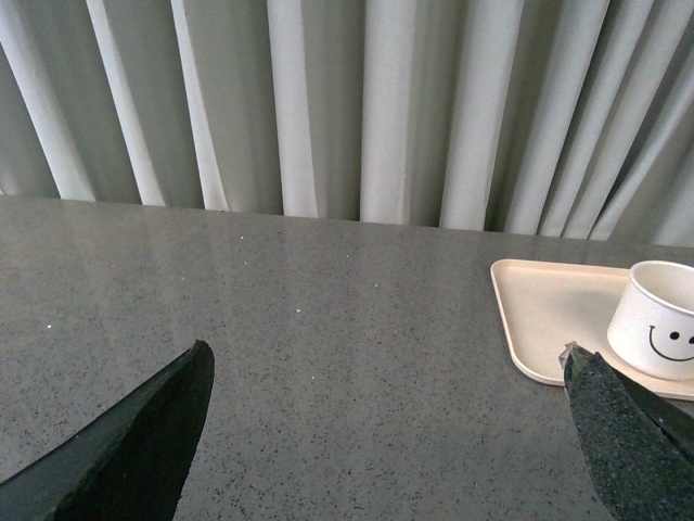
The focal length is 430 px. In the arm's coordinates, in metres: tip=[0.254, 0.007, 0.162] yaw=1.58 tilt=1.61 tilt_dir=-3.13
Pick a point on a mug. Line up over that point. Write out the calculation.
Mug: pixel (657, 320)
Going straight down, the gripper lands: below the image
Error right in the image ≈ 0.286 m
Error up in the image ≈ 0.250 m
Image right, in the arm's axes = (cos(yaw), sin(yaw)) = (cos(1.58), sin(1.58)) = (-0.009, 1.000)
Image up, in the arm's axes = (-sin(yaw), cos(yaw)) = (-1.000, -0.009)
Move = error right × image right + error up × image up = 0.286 × (-0.009, 1.000) + 0.250 × (-1.000, -0.009) = (-0.253, 0.284) m
Target = tip + move = (0.254, 0.007) + (-0.253, 0.284) = (0.001, 0.291) m
Length of the move = √((-0.253)² + 0.284²) = 0.380 m
Lined up already (within 0.02 m)? 0.380 ≥ 0.02, so no
